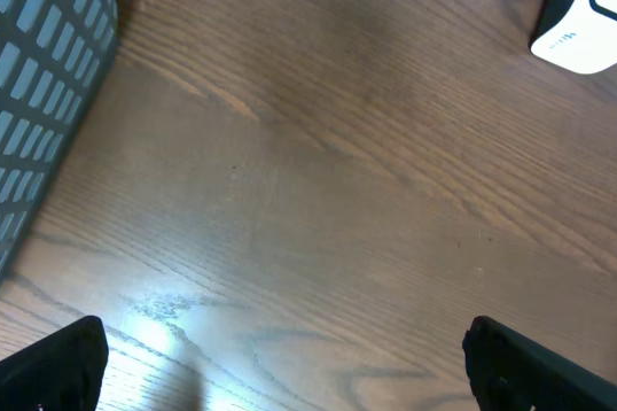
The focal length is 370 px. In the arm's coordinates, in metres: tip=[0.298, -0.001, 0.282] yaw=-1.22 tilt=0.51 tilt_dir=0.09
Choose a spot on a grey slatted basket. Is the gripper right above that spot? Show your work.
Grey slatted basket: at (13, 56)
Spot straight below the gripper: (239, 249)
Error right in the image ~ -0.139 m
Error up in the image ~ 0.123 m
Image right, in the arm's axes = (cos(yaw), sin(yaw)) = (cos(-1.22), sin(-1.22)) = (0.344, -0.939)
Image up, in the arm's axes = (-sin(yaw), cos(yaw)) = (0.939, 0.344)
Move = error right * image right + error up * image up = -0.139 * (0.344, -0.939) + 0.123 * (0.939, 0.344) = (0.068, 0.173) m
Goal = tip + move = (0.298, -0.001) + (0.068, 0.173) = (0.366, 0.172) m
Distance to move = sqrt(0.068**2 + 0.173**2) = 0.186 m
Lined up (within 0.02 m)? 0.186 >= 0.02, so no
